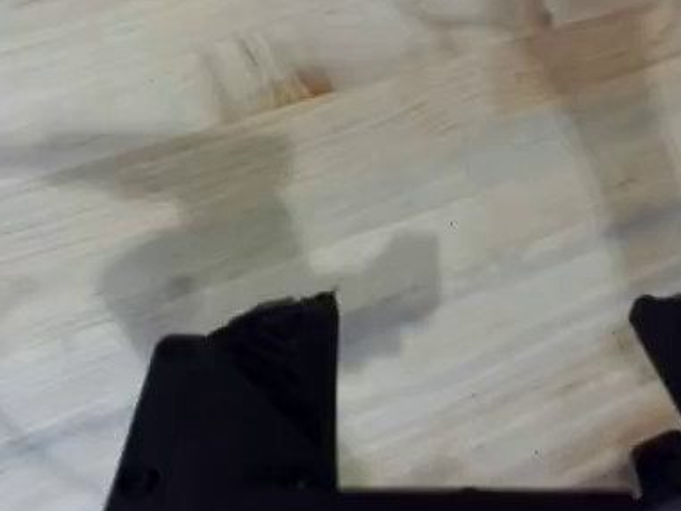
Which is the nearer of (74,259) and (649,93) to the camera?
(74,259)

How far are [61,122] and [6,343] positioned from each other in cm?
13.1

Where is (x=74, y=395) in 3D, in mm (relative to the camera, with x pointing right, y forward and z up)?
(-158, 384, -83)

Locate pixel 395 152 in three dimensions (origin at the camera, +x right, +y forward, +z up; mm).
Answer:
(36, 428, 67)

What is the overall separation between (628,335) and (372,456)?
0.215 metres

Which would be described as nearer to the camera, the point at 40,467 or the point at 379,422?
the point at 40,467

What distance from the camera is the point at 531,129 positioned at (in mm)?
454

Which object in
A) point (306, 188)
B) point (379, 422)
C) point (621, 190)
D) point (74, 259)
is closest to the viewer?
point (74, 259)

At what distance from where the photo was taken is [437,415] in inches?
17.78

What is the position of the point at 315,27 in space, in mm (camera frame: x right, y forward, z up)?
(-16, 406, 142)

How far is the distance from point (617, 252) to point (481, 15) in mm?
198

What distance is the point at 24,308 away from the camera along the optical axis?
373 mm

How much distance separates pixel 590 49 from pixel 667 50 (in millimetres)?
66

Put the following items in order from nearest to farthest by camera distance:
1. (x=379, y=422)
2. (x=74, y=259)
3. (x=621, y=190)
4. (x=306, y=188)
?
(x=74, y=259) < (x=306, y=188) < (x=379, y=422) < (x=621, y=190)

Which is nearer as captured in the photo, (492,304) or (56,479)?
(56,479)

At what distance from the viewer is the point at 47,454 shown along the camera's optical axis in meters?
0.383

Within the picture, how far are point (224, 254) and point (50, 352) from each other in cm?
11.5

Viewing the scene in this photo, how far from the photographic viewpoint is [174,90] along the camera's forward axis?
1.269ft

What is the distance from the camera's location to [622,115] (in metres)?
0.474

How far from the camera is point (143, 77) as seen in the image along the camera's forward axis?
0.381m

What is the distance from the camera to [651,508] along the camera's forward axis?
483mm

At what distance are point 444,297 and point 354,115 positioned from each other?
13.7 centimetres

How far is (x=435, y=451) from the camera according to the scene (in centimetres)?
45.3
